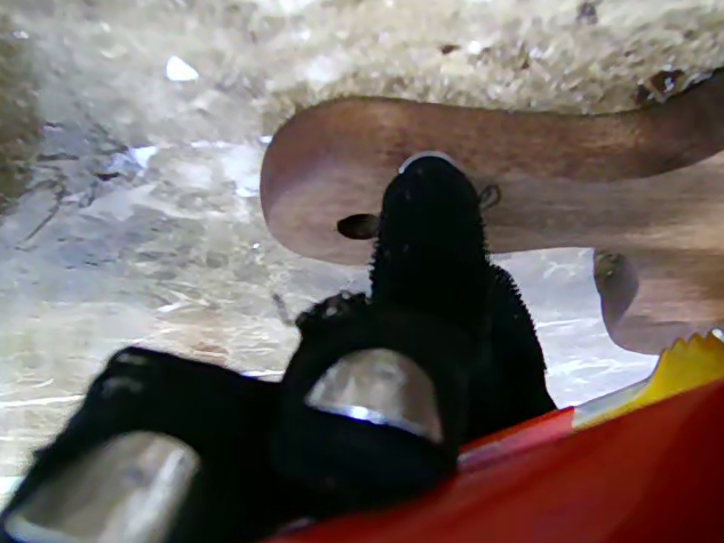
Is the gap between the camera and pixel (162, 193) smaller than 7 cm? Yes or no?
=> no
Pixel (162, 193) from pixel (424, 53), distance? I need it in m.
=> approximately 0.066 m
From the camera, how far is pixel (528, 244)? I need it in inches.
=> approximately 5.3 in
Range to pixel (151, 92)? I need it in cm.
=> approximately 11.1 cm
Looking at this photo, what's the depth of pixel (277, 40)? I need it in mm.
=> approximately 101 mm
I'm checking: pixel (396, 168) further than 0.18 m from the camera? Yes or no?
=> no
